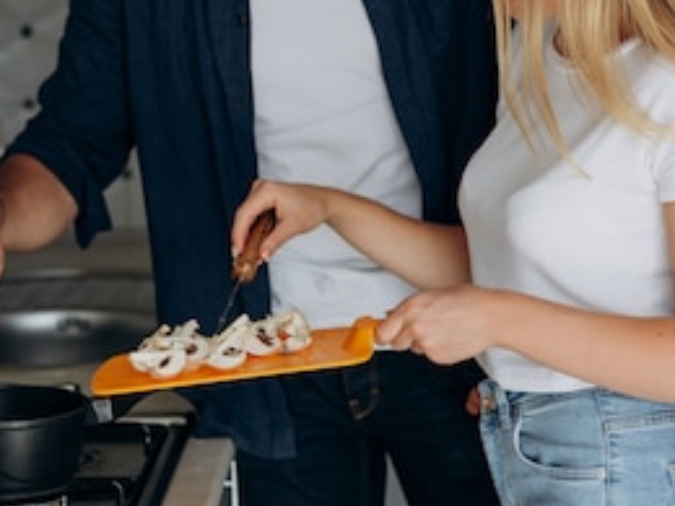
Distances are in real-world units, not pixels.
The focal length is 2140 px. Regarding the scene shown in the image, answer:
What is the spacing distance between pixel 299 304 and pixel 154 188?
0.23 metres

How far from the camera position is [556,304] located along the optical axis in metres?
1.88

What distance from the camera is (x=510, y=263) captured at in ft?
6.56

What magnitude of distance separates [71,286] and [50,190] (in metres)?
0.84

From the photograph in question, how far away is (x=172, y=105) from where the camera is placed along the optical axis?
2.46 meters

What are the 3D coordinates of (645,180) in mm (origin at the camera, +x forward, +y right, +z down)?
(1877, 266, -63)

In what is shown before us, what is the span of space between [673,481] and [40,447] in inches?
23.1

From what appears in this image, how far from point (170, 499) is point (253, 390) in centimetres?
26

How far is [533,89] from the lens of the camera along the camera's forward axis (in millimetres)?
1991

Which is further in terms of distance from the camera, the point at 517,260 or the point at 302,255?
the point at 302,255

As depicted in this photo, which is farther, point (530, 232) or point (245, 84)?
point (245, 84)

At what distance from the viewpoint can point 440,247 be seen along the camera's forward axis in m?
2.25

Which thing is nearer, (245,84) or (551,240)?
(551,240)

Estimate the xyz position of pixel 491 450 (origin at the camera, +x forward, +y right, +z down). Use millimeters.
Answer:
(2069, 147, 188)

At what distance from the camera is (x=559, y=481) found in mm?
1980

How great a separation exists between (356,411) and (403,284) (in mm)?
152

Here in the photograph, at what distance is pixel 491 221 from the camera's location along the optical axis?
80.0 inches

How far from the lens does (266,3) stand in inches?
93.4

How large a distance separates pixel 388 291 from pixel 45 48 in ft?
4.31

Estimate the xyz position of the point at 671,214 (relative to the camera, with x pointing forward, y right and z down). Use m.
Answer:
(1.85, 0.28, -0.03)

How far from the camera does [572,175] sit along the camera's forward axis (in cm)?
192
